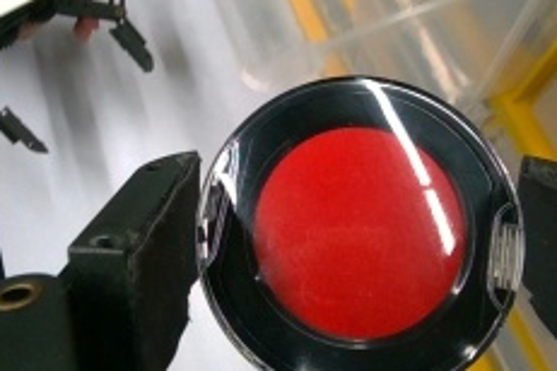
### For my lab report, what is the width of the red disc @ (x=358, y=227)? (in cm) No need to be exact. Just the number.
3

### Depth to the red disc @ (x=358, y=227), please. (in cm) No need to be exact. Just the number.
8

